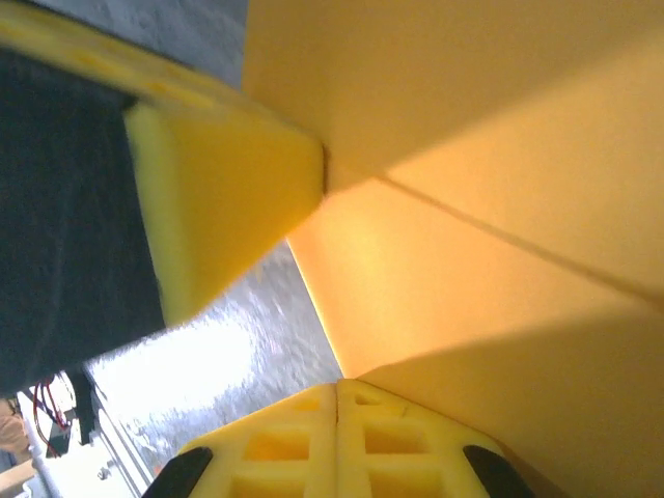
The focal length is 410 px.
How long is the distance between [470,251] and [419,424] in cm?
3.2

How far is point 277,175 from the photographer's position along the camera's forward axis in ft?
0.231

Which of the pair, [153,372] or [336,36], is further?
[153,372]

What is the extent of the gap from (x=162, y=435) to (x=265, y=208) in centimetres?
17.7

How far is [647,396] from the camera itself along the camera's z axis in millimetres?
52

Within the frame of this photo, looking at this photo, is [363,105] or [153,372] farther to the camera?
[153,372]

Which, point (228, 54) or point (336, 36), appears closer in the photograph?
point (336, 36)

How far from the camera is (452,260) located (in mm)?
68

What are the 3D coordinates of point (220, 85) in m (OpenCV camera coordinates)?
(-0.026, -0.037, 0.091)

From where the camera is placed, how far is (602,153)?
0.050m

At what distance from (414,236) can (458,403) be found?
0.103 ft

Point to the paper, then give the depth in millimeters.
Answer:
(498,259), 62 millimeters

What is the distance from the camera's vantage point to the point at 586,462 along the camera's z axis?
2.35 inches

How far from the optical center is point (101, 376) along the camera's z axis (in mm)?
260

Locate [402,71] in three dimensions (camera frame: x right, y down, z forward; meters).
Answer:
(0.011, -0.030, 0.067)

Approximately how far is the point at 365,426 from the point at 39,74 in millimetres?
69

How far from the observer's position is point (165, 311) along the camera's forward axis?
6.3 cm

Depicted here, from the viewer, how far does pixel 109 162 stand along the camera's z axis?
5.1 centimetres
